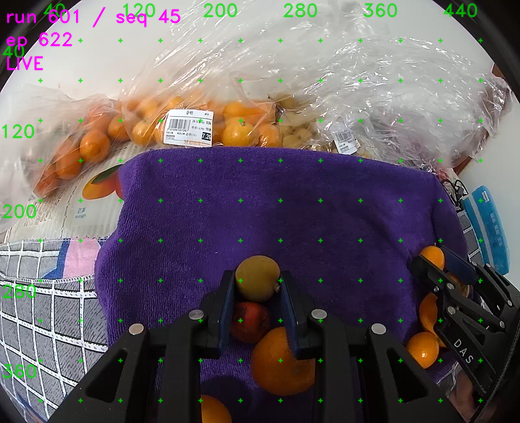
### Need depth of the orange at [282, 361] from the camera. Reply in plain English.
Estimated at 80 mm.

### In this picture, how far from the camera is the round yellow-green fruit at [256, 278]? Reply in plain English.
Close to 109 mm.

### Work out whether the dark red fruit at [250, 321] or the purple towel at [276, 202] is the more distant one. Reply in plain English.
The purple towel is deeper.

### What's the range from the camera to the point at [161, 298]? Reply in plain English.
I'd estimate 103 mm.

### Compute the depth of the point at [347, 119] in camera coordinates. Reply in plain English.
Its depth is about 163 mm.

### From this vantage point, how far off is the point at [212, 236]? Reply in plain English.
About 137 mm from the camera.

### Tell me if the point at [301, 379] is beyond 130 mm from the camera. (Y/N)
N

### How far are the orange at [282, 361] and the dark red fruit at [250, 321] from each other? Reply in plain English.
Somewhere around 28 mm.

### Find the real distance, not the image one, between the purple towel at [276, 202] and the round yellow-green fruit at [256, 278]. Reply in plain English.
approx 71 mm

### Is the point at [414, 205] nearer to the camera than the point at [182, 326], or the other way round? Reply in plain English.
It looks like the point at [182, 326] is nearer.

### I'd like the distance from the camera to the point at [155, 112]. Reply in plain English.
That's 167 mm.

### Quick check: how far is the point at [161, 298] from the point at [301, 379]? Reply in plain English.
Close to 90 mm.

